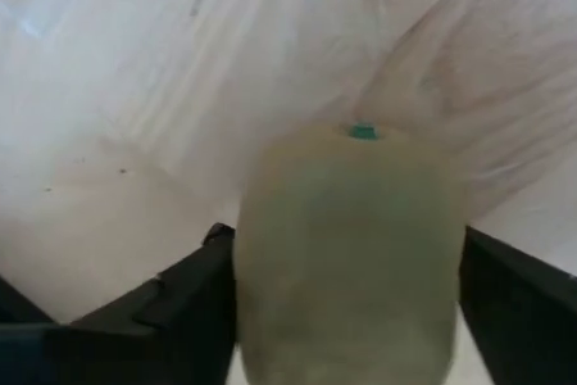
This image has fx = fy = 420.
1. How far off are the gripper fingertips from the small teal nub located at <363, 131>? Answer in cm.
3.6 cm
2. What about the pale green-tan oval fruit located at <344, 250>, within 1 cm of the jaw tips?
no
